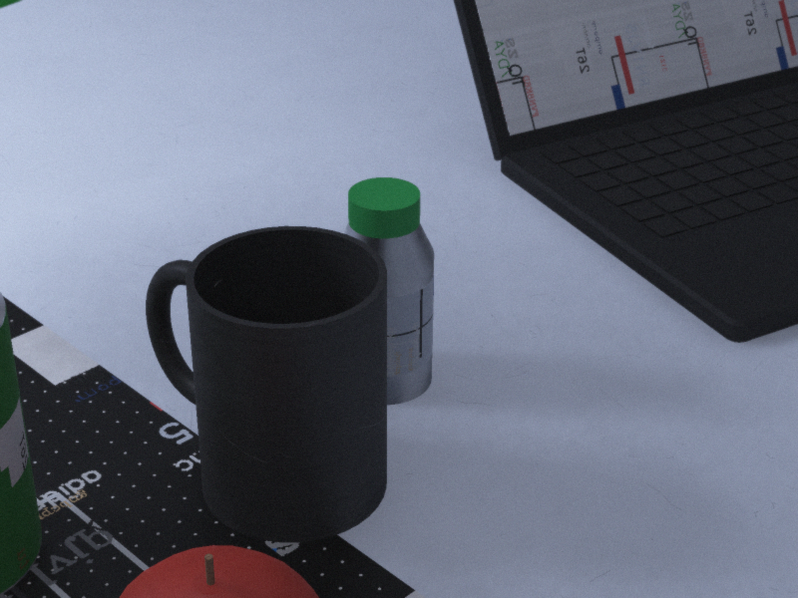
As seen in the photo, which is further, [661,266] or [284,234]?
[661,266]

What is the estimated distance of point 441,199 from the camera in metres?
0.801

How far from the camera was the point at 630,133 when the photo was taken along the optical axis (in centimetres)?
84.5

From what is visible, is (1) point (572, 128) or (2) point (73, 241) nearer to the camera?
(2) point (73, 241)

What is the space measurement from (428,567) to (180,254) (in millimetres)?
265

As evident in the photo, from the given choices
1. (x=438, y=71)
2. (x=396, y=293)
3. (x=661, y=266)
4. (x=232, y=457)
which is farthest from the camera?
(x=438, y=71)

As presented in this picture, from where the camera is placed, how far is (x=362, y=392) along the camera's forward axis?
0.538 metres

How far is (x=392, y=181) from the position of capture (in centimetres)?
61.6

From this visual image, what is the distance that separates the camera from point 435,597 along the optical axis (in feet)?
1.756

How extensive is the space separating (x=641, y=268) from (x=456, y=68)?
28.1 cm

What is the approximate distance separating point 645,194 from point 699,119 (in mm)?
107

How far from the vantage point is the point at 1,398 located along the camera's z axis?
49.9cm

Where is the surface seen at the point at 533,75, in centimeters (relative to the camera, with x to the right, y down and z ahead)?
(7.6, -12.7, 83.2)

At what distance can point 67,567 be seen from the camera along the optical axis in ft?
1.793

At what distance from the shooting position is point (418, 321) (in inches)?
24.47

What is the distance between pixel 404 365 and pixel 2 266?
0.765ft

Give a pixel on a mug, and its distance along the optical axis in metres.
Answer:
(282, 381), 0.520 metres

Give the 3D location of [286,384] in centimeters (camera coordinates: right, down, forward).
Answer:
(-4.0, 3.0, 52.0)
